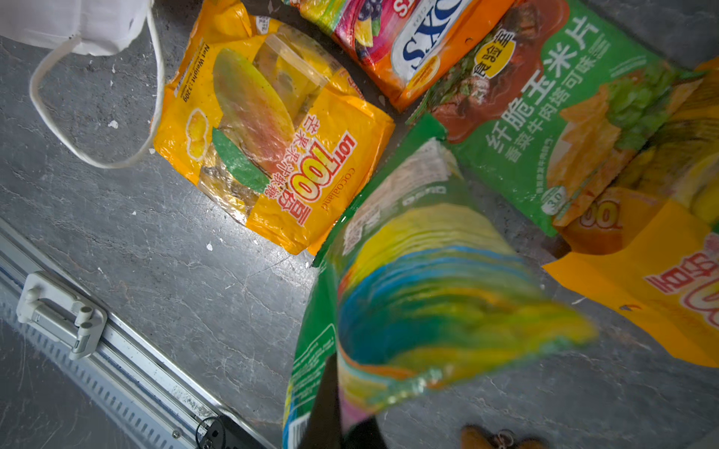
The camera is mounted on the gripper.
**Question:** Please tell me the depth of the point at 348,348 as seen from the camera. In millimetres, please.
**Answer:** I'd estimate 71 mm.

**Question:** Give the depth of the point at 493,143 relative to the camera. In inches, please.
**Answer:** The depth is 7.2 in.

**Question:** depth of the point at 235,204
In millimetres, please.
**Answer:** I'd estimate 204 mm.

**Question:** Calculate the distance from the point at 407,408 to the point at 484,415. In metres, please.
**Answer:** About 0.075 m.

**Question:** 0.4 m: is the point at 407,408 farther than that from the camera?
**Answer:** Nope

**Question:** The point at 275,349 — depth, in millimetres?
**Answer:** It's 282 mm away.

